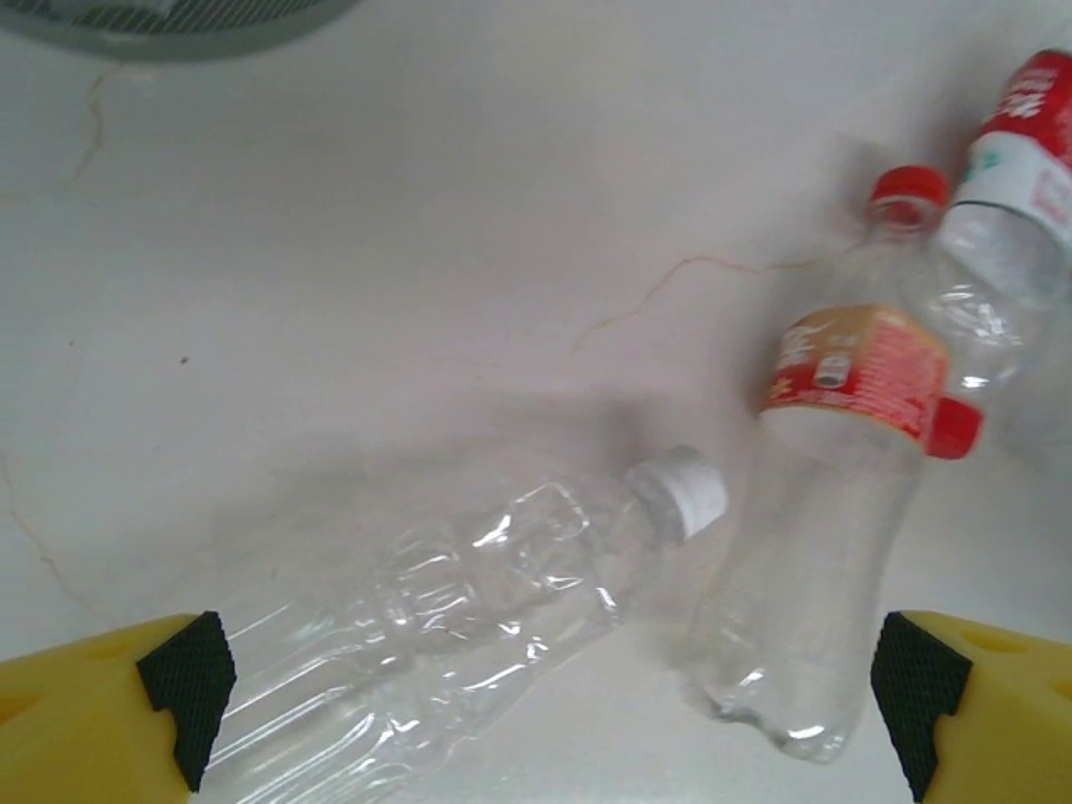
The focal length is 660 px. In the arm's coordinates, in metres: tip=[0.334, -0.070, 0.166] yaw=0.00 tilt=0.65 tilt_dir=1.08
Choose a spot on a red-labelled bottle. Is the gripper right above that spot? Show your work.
Red-labelled bottle: at (821, 503)
Spot straight below the gripper: (404, 547)
Error right in the picture ≈ 0.155 m
Error up in the picture ≈ 0.013 m
Picture right, in the arm's axes = (cos(yaw), sin(yaw)) = (cos(0.00), sin(0.00)) = (1.000, 0.000)
Picture up, in the arm's axes = (-sin(yaw), cos(yaw)) = (0.000, 1.000)
Move = error right × picture right + error up × picture up = 0.155 × (1.000, 0.000) + 0.013 × (0.000, 1.000) = (0.155, 0.013) m
New position = tip + move = (0.334, -0.070) + (0.155, 0.013) = (0.489, -0.057) m
Distance to move = √(0.155² + 0.013²) = 0.156 m
Lined up (within 0.02 m)? 0.156 ≥ 0.02, so no
